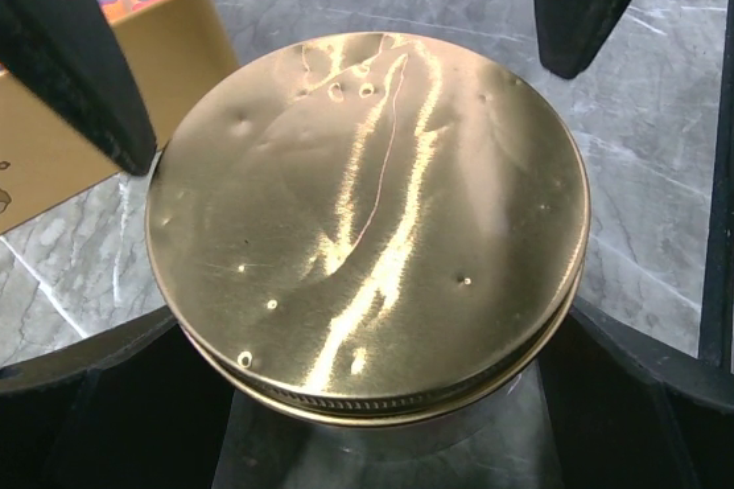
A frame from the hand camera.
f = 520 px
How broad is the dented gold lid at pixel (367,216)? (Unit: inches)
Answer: I'd say 3.0 in.
